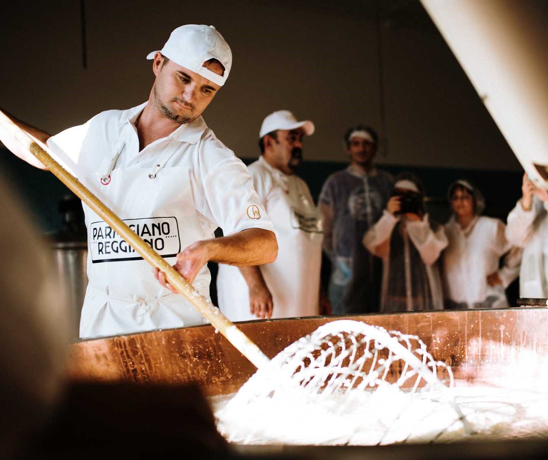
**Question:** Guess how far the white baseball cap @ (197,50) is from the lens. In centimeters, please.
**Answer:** 241.4 cm

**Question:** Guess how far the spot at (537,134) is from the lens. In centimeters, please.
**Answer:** 173.7 cm

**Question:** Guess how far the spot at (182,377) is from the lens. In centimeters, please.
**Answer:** 213.7 cm

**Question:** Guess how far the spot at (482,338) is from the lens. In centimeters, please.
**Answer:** 232.4 cm

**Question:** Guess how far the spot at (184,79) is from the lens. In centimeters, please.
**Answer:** 245.2 cm

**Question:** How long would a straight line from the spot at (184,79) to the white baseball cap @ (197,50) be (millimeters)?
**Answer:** 89 mm

